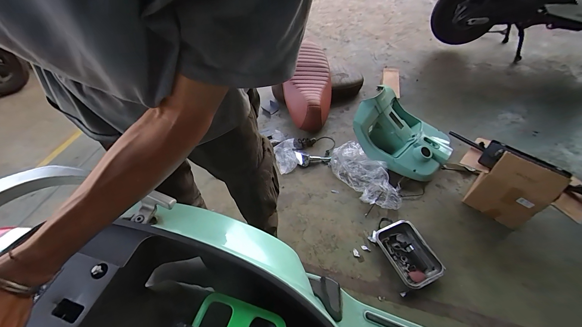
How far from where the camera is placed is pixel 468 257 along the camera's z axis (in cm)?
106.3

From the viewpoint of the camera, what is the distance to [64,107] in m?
0.427

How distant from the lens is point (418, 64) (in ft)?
6.580

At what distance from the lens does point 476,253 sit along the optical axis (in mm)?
1095

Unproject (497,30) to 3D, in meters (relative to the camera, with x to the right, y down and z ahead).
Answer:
(1.685, -1.085, 2.050)

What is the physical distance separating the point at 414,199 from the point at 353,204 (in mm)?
299

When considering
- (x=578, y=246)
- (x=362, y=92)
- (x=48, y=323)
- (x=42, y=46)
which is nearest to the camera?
(x=42, y=46)

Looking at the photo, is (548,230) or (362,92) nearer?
(548,230)

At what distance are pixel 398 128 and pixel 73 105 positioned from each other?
1321 mm

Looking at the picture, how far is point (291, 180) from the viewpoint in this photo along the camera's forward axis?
4.521 ft

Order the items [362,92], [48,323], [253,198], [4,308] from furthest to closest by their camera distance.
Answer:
[362,92] > [253,198] > [48,323] > [4,308]

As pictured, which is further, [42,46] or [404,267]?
[404,267]

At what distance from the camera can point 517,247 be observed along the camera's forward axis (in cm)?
102.0

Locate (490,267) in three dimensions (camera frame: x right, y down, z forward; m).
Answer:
(0.838, 0.439, 1.058)

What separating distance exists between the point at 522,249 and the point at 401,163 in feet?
1.872

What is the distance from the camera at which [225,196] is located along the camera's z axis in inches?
51.86

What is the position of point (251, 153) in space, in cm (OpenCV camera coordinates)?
(-8.7, -2.1, 55.6)

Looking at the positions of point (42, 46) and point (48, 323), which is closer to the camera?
point (42, 46)

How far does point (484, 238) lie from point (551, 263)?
21.1 cm

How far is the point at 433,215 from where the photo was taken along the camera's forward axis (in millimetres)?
1204

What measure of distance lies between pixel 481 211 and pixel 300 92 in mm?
1098

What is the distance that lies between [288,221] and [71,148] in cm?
152.3

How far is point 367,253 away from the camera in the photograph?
3.602 feet
